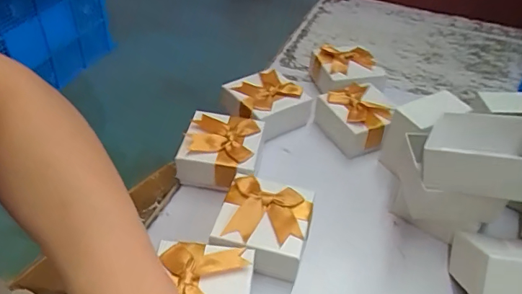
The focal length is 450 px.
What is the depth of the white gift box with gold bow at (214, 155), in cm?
41.7
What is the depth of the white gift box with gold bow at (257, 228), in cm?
36.0
